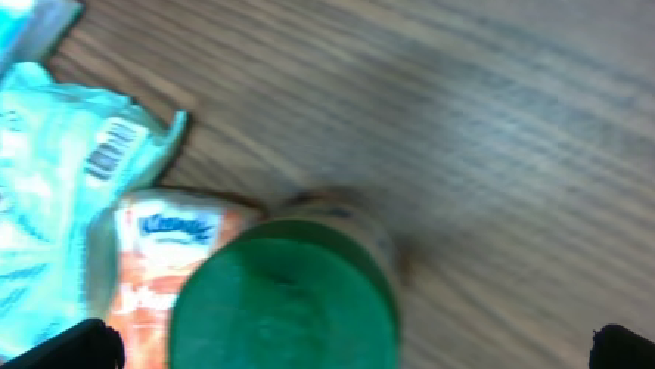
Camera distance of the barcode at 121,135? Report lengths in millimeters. 190 millimeters
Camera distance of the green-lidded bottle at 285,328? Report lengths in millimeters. 128 millimeters
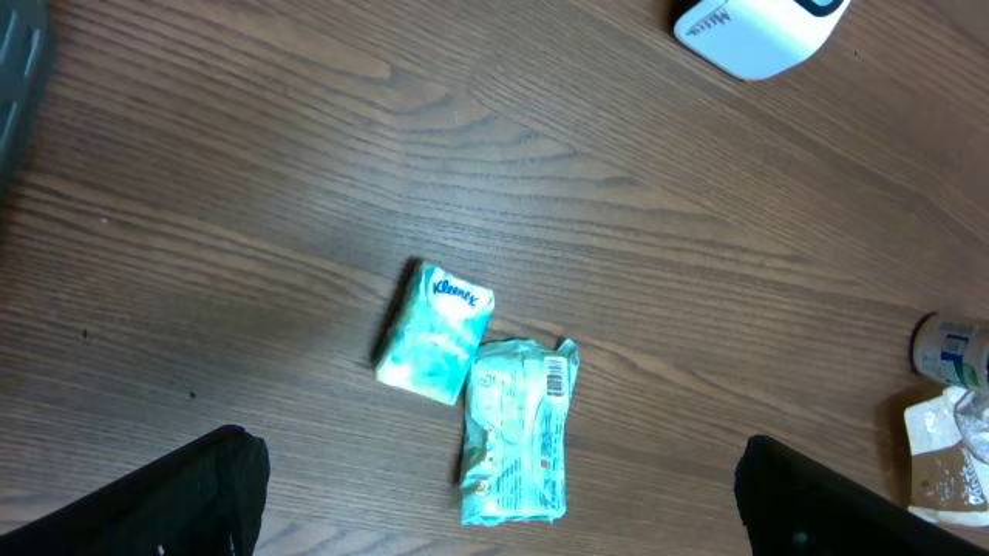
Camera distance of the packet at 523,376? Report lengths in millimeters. 323 millimeters
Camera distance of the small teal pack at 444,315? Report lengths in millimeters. 297 millimeters
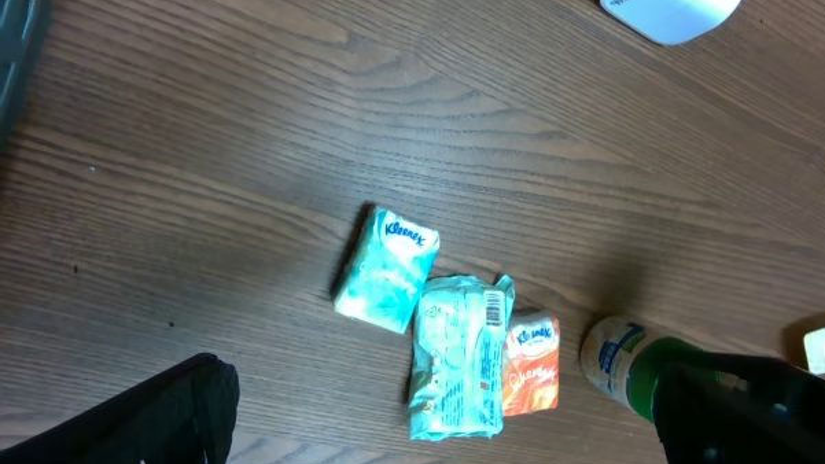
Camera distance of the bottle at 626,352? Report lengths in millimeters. 330 millimeters
